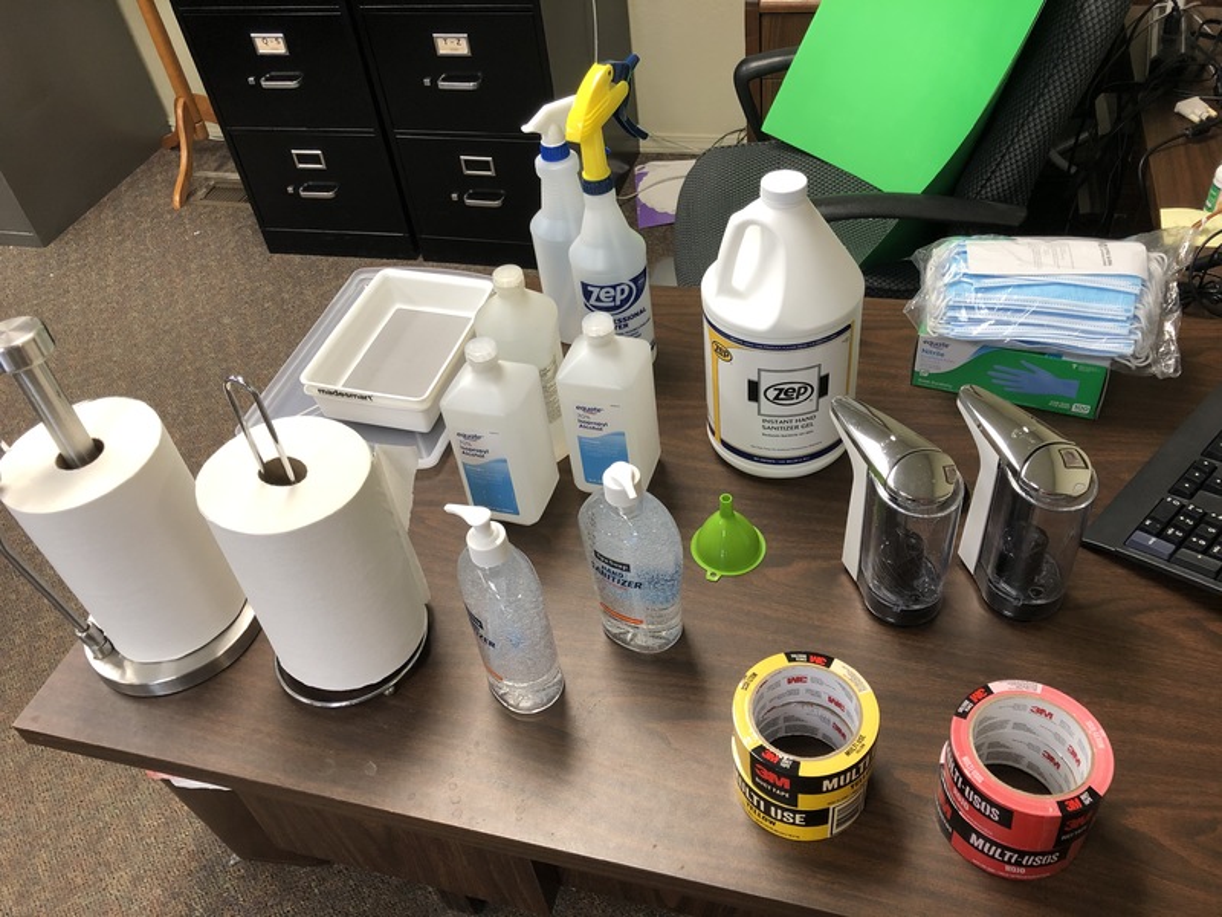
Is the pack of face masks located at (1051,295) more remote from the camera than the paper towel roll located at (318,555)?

yep

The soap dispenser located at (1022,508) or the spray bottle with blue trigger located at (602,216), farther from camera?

The spray bottle with blue trigger, it's more distant.

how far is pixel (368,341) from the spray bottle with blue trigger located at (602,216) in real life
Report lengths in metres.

approx 0.34 m

